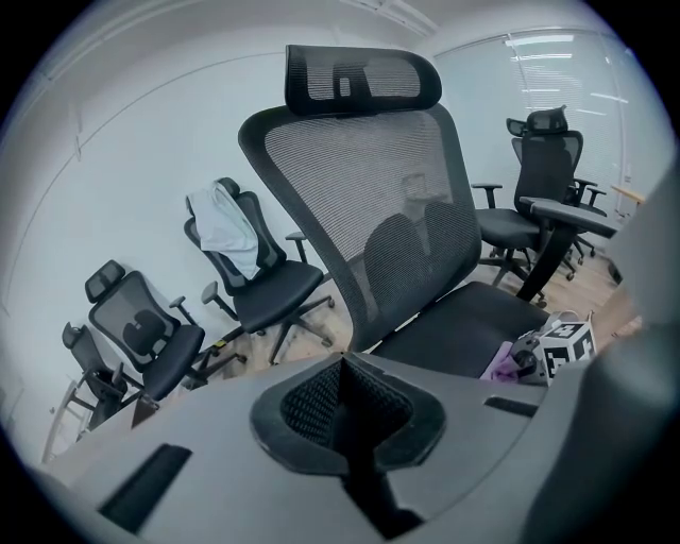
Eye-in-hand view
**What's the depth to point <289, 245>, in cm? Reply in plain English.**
Measured from the camera, point <289, 245> is 121.9 cm away.

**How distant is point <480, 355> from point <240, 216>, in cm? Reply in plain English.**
The estimated distance from point <480, 355> to point <240, 216> is 126.1 cm.

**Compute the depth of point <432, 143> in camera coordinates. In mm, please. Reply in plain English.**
In this image, the depth of point <432, 143> is roughly 288 mm.

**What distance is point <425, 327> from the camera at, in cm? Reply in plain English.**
The distance between the lens and point <425, 327> is 40.6 cm.

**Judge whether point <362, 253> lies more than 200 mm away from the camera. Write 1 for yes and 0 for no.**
1

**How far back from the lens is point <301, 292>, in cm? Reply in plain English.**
Relative to the camera, point <301, 292> sits at a depth of 79.4 cm.

